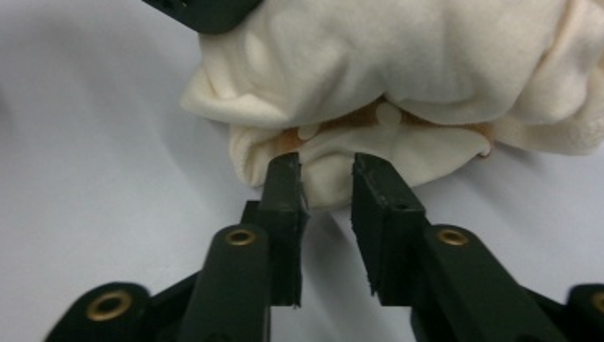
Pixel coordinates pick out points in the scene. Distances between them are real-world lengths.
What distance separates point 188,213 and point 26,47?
0.114 metres

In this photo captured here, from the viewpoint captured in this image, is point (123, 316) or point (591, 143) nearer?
point (123, 316)

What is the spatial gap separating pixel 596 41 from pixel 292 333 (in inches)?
4.14

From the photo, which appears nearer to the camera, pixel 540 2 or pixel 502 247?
pixel 540 2

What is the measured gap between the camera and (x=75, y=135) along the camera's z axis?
5.21 inches

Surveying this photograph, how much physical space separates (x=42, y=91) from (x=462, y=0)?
157 mm

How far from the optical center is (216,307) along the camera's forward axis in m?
0.052

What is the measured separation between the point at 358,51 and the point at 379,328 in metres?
0.078

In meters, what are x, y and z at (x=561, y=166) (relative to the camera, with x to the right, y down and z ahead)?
(0.096, -0.002, 0.130)

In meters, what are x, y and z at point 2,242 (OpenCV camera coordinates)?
(-0.099, 0.023, 0.114)

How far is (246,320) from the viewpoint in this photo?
49 millimetres

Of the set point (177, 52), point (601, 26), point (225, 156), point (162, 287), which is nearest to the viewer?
point (601, 26)

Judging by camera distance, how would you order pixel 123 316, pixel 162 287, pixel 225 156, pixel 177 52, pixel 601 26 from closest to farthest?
pixel 123 316, pixel 601 26, pixel 162 287, pixel 225 156, pixel 177 52

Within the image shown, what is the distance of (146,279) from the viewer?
0.109 m

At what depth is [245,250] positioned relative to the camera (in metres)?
0.063

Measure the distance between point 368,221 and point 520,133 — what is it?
2.48 inches

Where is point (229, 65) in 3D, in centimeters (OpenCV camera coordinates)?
(-2.1, -3.1, 10.2)

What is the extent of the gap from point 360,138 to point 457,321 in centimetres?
5.6

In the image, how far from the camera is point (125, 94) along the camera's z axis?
142 millimetres

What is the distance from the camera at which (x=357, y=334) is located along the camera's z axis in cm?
10.4

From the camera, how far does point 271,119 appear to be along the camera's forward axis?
0.088 m

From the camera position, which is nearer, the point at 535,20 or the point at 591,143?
the point at 535,20

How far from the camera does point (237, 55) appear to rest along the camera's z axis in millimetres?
100
